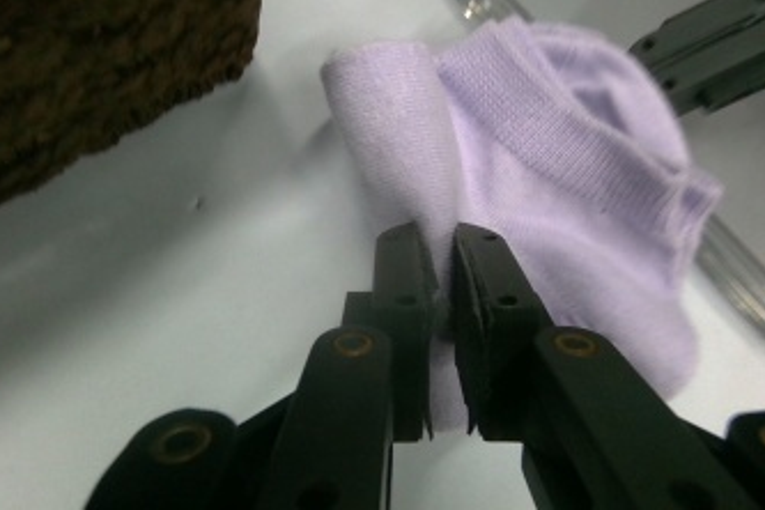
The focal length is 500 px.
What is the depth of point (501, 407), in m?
0.071
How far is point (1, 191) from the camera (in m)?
0.096
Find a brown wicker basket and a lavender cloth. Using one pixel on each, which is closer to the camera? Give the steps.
Brown wicker basket: at (58, 47), depth: about 8.1 cm
Lavender cloth: at (511, 132), depth: about 10.9 cm
Depths: 8.1 < 10.9
Closer to the camera: brown wicker basket
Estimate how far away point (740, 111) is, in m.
0.176
